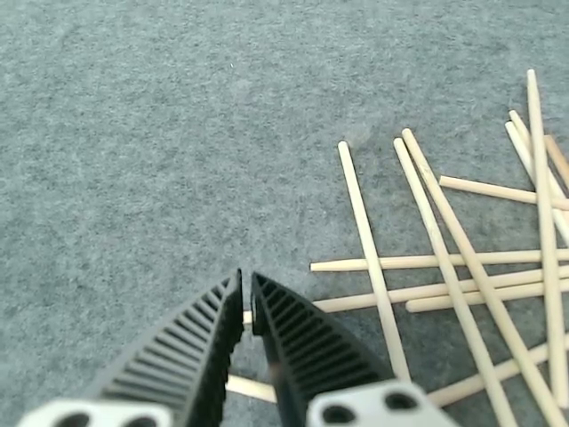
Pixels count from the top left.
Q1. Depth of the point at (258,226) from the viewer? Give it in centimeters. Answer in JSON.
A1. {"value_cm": 19.5}

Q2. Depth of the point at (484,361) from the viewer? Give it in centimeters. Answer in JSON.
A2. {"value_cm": 15.3}

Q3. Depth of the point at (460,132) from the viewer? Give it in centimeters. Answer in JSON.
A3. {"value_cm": 22.2}

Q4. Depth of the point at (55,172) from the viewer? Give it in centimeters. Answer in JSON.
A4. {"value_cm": 22.3}

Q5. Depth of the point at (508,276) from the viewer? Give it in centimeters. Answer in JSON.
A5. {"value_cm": 17.4}

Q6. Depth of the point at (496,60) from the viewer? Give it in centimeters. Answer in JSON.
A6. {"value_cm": 24.8}

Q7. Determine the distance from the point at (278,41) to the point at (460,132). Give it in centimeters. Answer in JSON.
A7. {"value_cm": 13.5}

